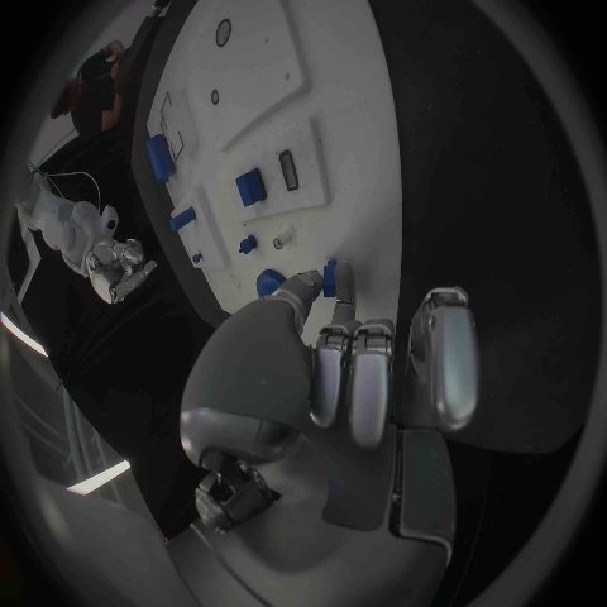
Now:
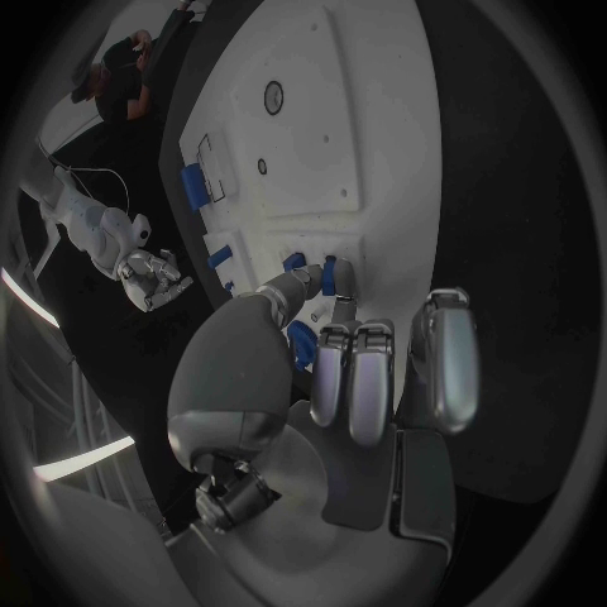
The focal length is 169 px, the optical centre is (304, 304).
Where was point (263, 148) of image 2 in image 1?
[215, 79]
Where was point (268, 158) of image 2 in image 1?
[220, 86]
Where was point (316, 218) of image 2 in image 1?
[268, 125]
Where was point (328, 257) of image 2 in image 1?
[281, 156]
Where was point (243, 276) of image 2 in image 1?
[208, 237]
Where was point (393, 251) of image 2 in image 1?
[350, 119]
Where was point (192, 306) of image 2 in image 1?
[171, 305]
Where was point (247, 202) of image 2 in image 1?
[205, 149]
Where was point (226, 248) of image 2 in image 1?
[190, 210]
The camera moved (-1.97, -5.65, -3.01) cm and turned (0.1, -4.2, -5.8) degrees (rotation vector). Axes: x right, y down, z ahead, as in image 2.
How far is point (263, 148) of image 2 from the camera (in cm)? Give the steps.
Match in image 1: (215, 79)
Lens distortion: too large to triangulate
Depth by eye: about 12.1 cm
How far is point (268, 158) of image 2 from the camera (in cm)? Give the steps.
Match in image 1: (220, 86)
Lens distortion: too large to triangulate
Depth by eye: about 12.3 cm
